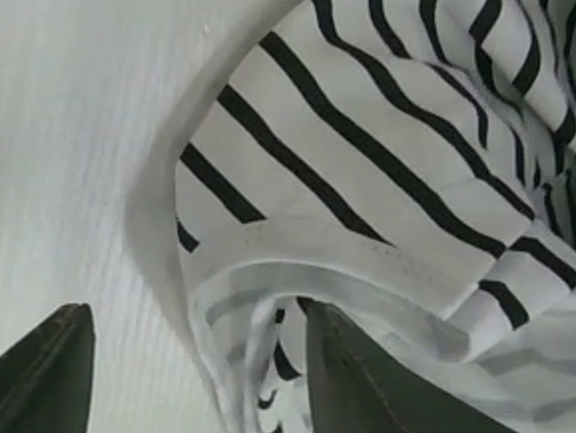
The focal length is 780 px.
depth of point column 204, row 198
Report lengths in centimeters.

About 21.1 centimeters

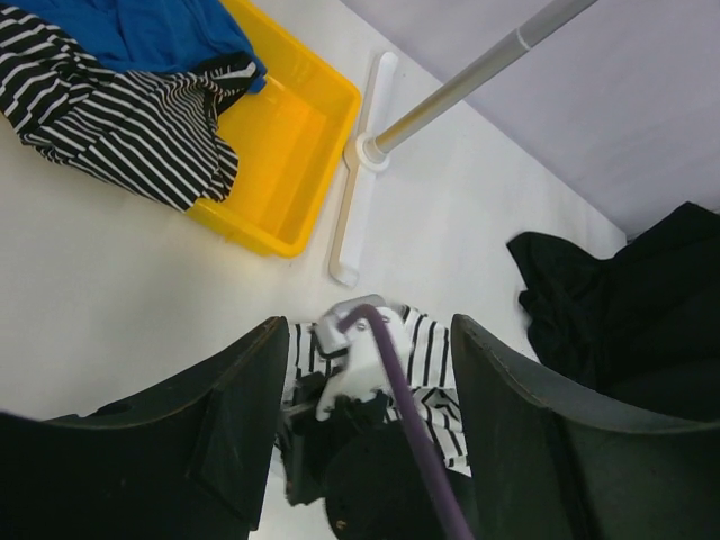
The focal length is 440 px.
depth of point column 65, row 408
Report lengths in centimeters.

About 34.2 centimeters

